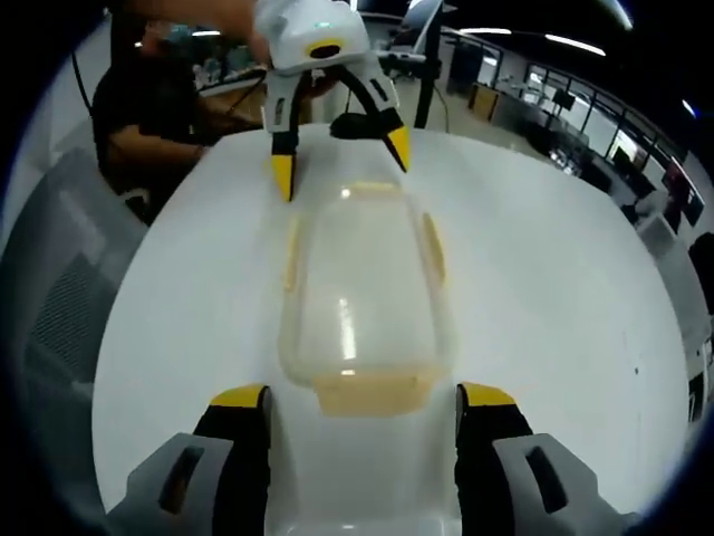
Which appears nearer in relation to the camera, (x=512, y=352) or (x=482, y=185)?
(x=512, y=352)

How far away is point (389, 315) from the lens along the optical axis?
0.159 m

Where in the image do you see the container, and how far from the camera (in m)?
(363, 296), 0.166 m

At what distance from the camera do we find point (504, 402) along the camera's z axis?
0.076 metres

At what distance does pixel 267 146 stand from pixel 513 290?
374 millimetres

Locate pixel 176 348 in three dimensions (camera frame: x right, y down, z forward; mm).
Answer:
(-134, 54, 128)

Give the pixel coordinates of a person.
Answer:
[146,111]

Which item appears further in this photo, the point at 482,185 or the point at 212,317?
the point at 482,185

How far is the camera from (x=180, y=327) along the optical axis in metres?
0.138

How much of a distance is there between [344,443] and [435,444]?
0.054m

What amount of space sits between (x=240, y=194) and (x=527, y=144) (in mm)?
4702

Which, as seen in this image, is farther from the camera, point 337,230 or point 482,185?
point 482,185

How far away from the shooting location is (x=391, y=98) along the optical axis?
0.166 m

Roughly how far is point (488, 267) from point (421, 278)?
0.070 meters

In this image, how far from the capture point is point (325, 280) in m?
0.171

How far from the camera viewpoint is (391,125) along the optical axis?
180 millimetres

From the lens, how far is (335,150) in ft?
0.986

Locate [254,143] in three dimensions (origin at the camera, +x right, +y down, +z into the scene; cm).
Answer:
(-17.3, -21.7, 31.9)

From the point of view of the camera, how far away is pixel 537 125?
9.288 feet

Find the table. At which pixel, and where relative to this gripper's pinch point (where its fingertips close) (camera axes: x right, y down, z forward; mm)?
(201, 302), offset (-134, -35, 25)
